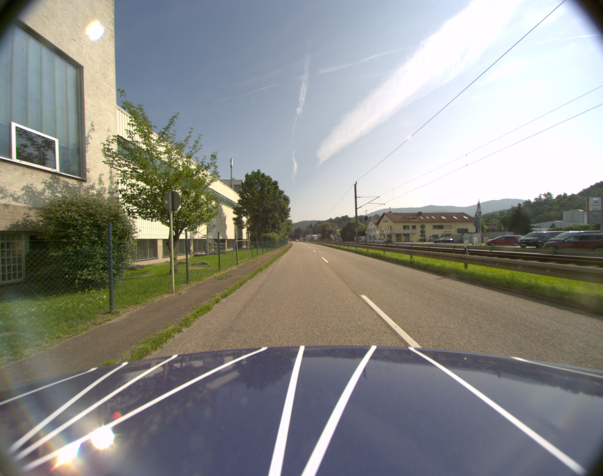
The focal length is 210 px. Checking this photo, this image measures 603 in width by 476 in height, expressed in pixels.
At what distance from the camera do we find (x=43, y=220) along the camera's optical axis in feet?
17.7

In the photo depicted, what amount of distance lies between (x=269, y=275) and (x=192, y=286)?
3.47 meters

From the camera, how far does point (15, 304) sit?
17.7 ft

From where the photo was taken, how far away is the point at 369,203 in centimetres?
3131

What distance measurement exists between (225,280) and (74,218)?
4667 millimetres

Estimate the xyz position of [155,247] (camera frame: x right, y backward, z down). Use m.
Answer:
(-11.47, -16.45, 0.56)

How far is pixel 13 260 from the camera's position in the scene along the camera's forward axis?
18.6 feet

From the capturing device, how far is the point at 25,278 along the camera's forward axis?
5.87 m

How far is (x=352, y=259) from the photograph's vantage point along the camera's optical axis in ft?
53.9

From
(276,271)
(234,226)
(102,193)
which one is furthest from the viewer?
(234,226)

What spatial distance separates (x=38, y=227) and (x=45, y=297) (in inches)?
88.1

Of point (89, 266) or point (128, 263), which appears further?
point (128, 263)

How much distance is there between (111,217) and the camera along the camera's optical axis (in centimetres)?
609

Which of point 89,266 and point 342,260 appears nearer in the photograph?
point 89,266

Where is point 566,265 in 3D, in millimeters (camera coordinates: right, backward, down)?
(10459, -8399, 1010)

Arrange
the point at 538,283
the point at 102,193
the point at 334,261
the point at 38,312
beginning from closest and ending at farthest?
the point at 38,312
the point at 538,283
the point at 102,193
the point at 334,261

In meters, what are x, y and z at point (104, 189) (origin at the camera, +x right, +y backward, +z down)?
(-7.43, -7.94, -1.92)

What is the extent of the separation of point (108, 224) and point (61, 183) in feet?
8.16

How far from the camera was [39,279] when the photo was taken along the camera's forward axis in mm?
6187

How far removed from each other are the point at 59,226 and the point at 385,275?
10.6m

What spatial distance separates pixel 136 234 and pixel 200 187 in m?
2.74

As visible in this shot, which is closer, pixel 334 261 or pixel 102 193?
pixel 102 193

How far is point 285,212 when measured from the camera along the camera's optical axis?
1199 inches
